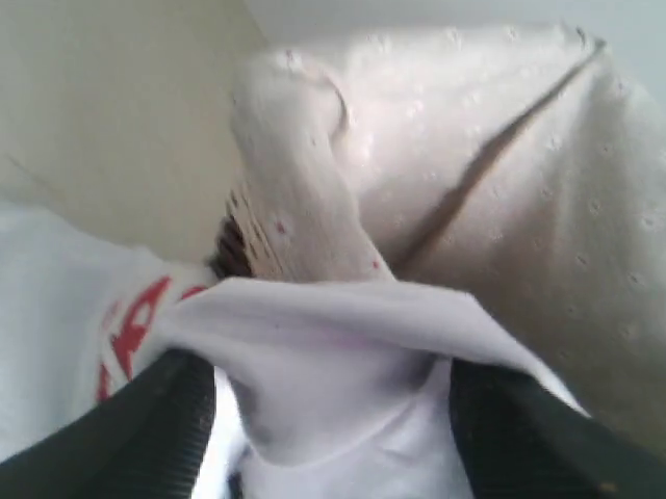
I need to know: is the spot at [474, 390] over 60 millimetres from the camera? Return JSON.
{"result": true}
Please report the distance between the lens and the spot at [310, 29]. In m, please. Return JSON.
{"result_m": 0.802}
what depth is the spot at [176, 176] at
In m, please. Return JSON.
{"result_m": 0.604}
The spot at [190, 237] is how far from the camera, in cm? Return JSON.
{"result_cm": 57.4}
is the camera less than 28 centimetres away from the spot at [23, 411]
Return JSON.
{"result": false}
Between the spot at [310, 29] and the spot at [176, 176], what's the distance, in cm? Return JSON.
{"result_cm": 35.1}
